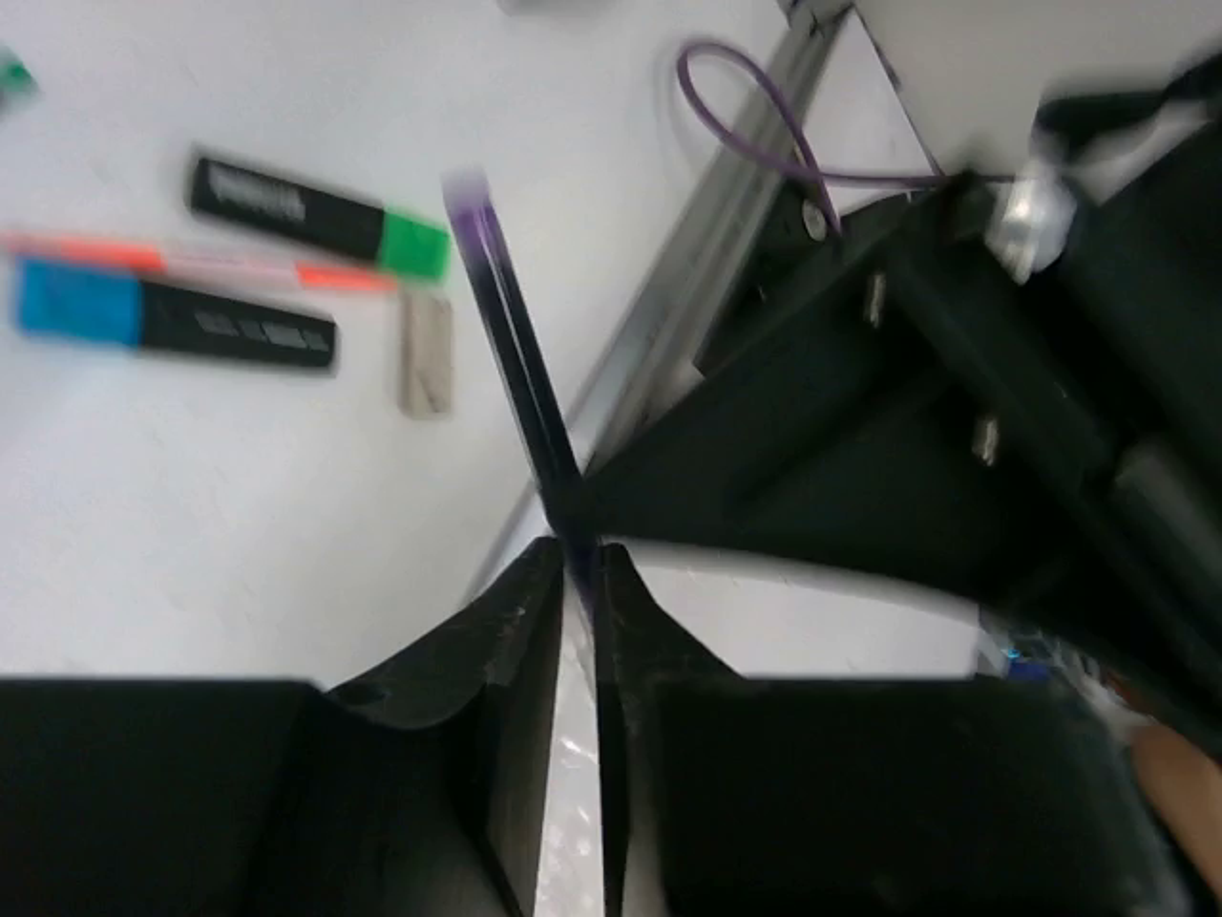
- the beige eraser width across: 2.2 cm
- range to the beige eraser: 33.3 cm
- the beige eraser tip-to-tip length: 5.7 cm
